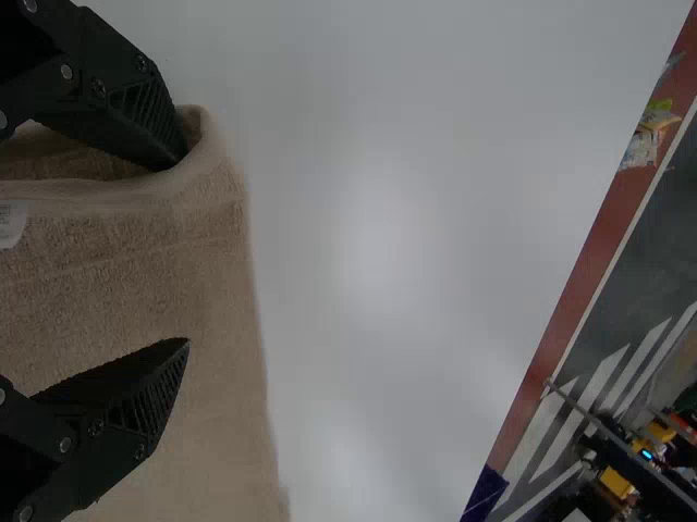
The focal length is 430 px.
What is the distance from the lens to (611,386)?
4.82 metres

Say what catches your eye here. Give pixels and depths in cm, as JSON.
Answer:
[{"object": "towel", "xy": [121, 283], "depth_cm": 21.3}]

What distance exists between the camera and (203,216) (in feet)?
0.72

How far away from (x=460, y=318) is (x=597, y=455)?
7353mm

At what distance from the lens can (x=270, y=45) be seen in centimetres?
20.4

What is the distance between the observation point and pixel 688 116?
2429 mm

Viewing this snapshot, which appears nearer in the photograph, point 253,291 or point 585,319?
point 253,291

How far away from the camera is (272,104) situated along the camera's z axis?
0.22m

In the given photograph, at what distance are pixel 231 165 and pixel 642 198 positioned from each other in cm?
311.9

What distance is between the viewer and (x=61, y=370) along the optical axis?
0.22 meters

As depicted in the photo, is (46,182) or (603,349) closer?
(46,182)

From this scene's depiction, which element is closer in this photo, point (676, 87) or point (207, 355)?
point (207, 355)

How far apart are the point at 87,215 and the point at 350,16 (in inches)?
6.28

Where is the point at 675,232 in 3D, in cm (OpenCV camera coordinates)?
(259.2, -19.6, 334.4)

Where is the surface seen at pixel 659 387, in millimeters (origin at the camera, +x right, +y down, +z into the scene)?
(4677, 1969, 6351)

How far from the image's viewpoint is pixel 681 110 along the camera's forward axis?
2329mm

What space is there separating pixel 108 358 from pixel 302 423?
0.669 feet

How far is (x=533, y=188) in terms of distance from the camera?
388 mm
